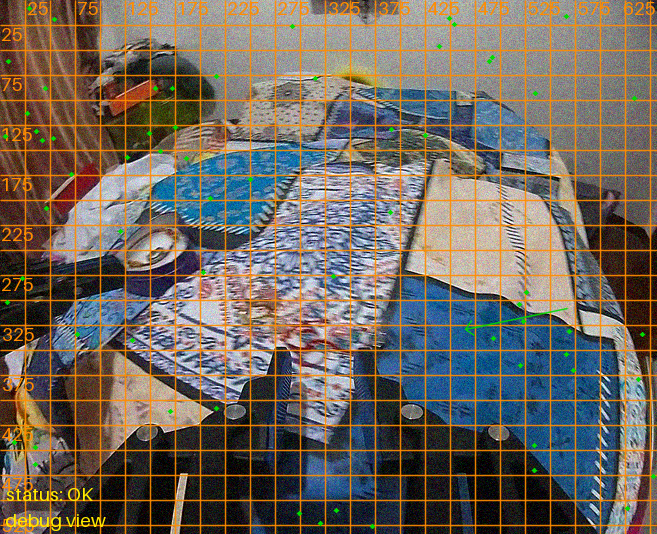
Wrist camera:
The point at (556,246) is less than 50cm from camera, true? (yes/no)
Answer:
Yes.
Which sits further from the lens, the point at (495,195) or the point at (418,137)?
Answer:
The point at (418,137).
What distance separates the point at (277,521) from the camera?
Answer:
7.9cm.
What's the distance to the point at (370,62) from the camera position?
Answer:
116.2cm.
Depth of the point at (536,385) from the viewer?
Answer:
13.3cm.
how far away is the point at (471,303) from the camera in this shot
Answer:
17.8cm.
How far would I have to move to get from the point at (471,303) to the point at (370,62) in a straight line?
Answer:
143.4cm.
